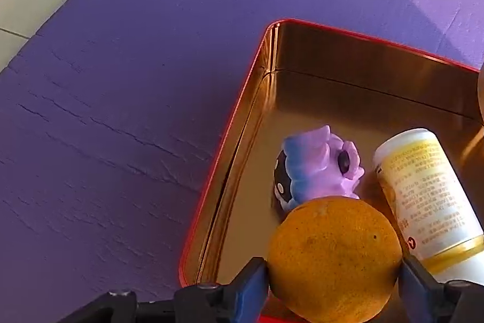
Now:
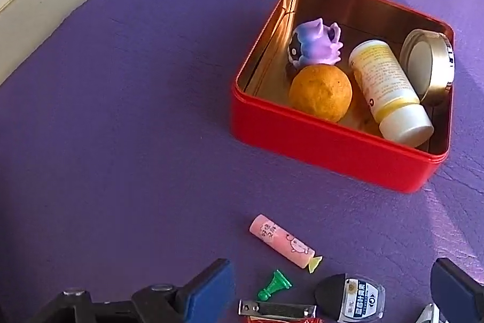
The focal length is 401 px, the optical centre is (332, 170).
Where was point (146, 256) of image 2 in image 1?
out of view
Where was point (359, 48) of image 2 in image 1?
[389, 147]
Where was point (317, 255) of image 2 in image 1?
out of view
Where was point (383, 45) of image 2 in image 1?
[428, 140]
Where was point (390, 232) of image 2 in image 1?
out of view
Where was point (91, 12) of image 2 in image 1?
[2, 96]
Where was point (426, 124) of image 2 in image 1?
out of view
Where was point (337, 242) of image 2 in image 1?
out of view
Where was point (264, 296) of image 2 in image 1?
out of view
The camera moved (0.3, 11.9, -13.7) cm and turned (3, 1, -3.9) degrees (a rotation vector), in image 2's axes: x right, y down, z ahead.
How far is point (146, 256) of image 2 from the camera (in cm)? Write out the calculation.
In image 1: out of view, so can't triangulate
Estimated depth ≈ 28.4 cm
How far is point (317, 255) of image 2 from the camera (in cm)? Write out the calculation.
In image 1: out of view, so can't triangulate
Estimated depth ≈ 31.6 cm
